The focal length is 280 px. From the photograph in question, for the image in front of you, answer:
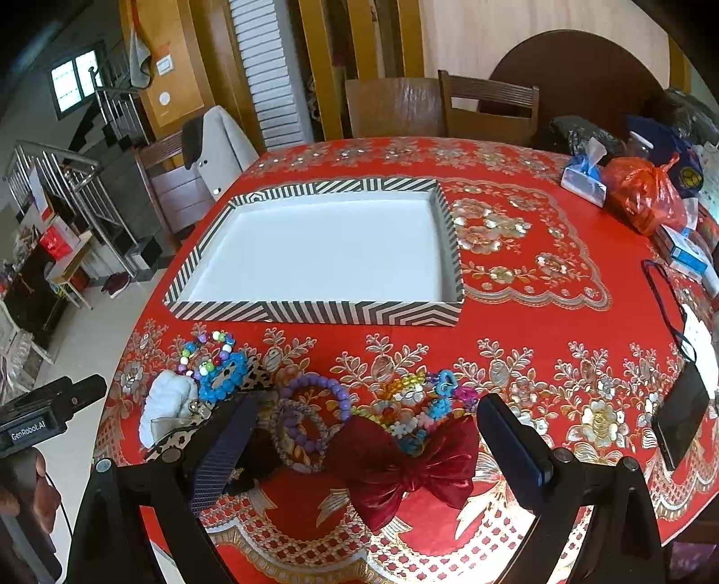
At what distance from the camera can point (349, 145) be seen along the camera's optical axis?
1.838ft

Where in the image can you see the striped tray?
[315,312]

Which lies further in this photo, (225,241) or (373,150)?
(373,150)

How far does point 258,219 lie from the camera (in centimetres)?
39.4

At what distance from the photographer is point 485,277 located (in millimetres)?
283

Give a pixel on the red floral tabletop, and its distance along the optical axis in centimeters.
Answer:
(517, 360), 22.3 centimeters

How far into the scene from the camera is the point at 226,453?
0.079 meters

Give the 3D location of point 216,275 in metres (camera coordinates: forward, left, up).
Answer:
(0.329, 0.194, 0.058)

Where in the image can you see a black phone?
(681, 416)

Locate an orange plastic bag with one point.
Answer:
(643, 193)

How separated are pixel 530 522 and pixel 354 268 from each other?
304 mm

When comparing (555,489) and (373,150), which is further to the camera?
(373,150)

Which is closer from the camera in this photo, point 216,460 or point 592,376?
point 216,460

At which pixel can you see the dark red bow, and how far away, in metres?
(414, 472), 0.164 metres

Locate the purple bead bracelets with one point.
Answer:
(310, 413)

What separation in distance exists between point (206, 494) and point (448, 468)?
0.156 m

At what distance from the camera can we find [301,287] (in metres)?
0.298

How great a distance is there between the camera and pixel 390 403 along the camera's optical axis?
21.4 cm

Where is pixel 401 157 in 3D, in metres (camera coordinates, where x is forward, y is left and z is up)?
(0.489, -0.078, 0.327)

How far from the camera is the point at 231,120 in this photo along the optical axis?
2.195 feet

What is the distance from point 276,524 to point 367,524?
0.073 m

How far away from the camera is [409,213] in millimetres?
359

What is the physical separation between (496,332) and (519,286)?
0.242 ft
